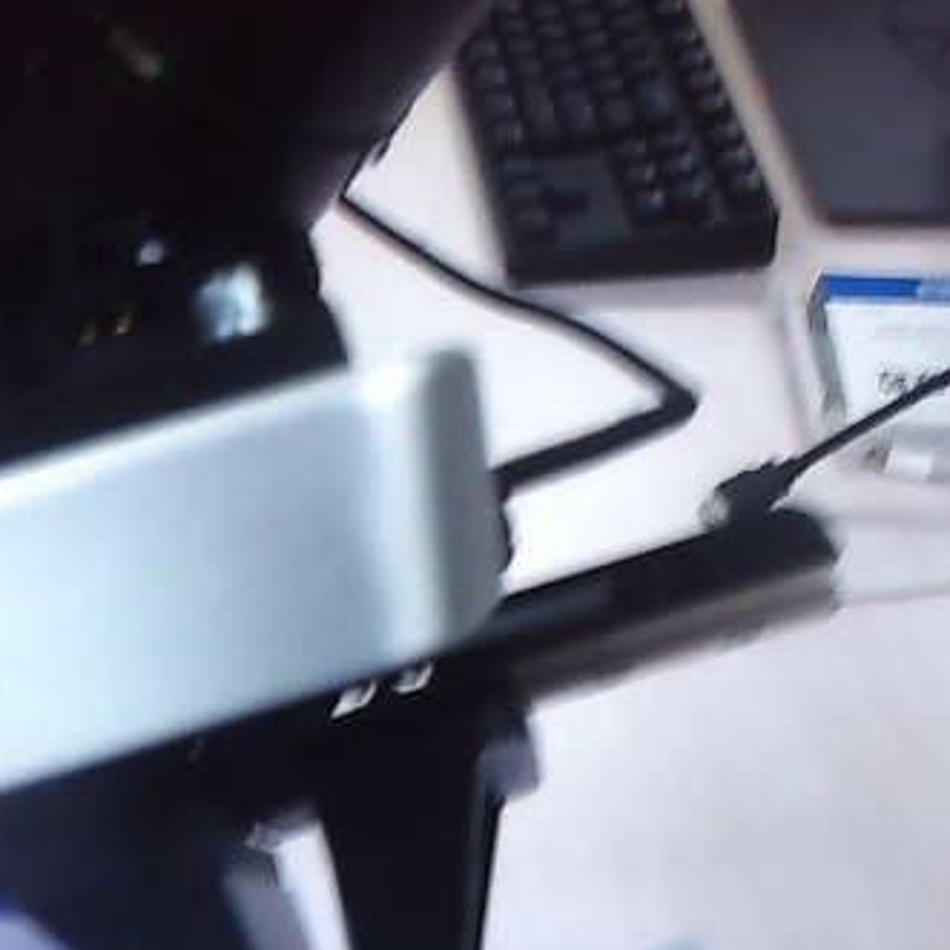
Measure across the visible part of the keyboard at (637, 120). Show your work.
Real span: about 13.6 cm
Edge pixels: (481, 160), (728, 97)
Span in the image = sqrt((728 - 481)^2 + (160 - 97)^2) = 255 px
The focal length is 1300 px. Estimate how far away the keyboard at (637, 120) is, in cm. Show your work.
Depth = focal length * real span / span in the image = 1300 * 13.6 / 255 = 69.3 cm
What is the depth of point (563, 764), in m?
0.498
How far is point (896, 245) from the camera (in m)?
0.674
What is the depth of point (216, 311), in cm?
17.6
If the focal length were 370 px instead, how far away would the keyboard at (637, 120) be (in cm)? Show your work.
Depth = focal length * real span / span in the image = 370 * 13.6 / 255 = 19.7 cm
